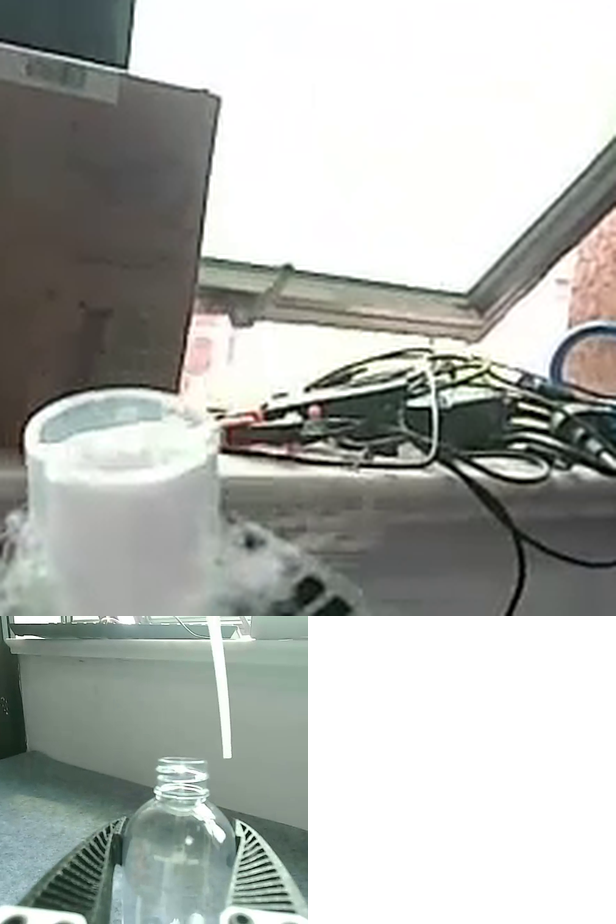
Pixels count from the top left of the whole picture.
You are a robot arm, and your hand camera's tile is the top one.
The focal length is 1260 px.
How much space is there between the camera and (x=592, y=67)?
1692 mm

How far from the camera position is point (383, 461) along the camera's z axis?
2.603 feet

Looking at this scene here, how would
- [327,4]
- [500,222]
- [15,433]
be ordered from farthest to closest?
[500,222], [327,4], [15,433]

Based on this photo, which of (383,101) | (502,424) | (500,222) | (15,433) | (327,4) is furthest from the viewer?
(500,222)

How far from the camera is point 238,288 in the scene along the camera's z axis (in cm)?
167.4

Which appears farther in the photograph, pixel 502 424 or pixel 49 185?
pixel 502 424

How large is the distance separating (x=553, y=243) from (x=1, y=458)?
4.668ft

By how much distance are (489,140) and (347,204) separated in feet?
0.663

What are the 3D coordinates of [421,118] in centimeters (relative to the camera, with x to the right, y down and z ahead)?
(13.7, -23.2, 161.2)

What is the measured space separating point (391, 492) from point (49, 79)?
1.029 ft

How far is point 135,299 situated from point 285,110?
811 millimetres

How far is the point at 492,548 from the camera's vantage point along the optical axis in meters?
0.832

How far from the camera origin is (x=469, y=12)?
1.493m

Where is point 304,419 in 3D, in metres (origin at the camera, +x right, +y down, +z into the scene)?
(-0.002, 0.073, 0.835)

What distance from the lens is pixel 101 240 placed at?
67.7cm

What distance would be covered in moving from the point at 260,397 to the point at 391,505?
157 millimetres

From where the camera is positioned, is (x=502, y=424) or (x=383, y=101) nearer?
(x=502, y=424)

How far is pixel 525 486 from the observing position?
855mm

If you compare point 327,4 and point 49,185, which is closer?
point 49,185

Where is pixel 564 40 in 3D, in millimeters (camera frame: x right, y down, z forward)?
(302, -320, 1615)

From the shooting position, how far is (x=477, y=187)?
1.803 m

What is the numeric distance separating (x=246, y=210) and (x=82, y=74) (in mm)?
926

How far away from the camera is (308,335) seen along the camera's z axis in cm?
178.7
